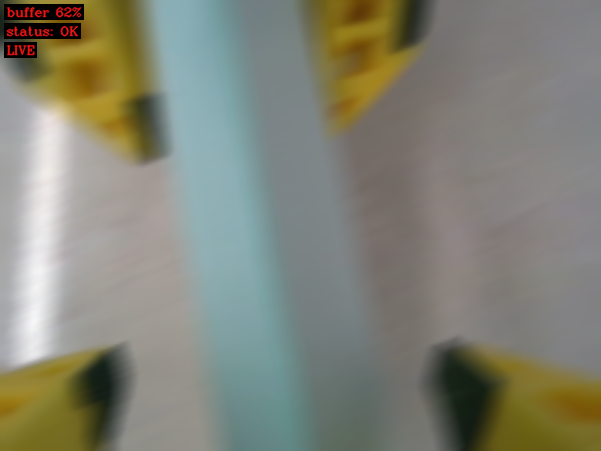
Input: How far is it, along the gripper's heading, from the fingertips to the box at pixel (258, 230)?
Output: 0.008 metres
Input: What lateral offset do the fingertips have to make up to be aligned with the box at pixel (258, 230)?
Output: 0.005 metres left
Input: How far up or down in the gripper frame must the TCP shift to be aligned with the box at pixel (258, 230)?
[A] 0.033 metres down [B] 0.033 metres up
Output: B
